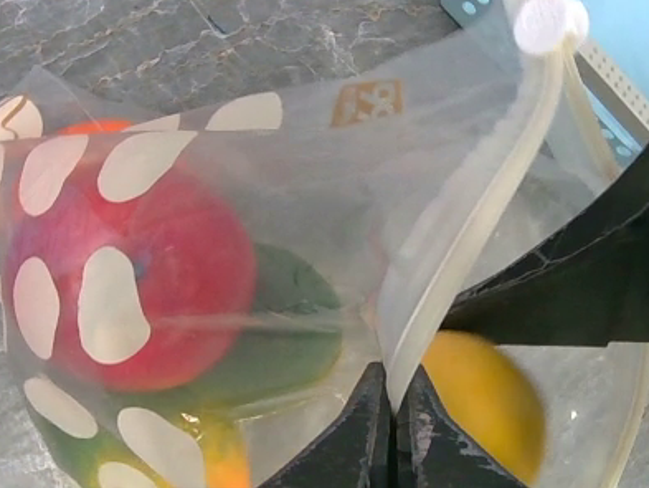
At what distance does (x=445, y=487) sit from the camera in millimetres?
77

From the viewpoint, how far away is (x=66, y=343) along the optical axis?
0.722 ft

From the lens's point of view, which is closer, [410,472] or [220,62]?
[410,472]

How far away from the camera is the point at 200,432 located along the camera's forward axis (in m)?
0.220

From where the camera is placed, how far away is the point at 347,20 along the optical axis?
0.358m

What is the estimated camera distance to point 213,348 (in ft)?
0.702

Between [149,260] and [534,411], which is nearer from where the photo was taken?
[534,411]

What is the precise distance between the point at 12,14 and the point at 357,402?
0.284 metres

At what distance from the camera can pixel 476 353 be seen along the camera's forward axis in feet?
0.604

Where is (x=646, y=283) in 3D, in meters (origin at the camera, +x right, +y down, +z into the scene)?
(0.086, 0.010, 0.163)

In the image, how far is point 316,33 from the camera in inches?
13.90

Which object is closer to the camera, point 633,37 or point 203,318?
point 203,318

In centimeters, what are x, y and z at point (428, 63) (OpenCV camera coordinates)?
(5.9, -10.1, 36.4)

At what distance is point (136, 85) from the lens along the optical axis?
33.0 cm

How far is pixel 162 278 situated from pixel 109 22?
0.562 ft

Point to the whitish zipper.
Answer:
[486,207]

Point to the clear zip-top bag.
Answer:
(296, 176)

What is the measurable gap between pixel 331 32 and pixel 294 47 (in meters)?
0.022
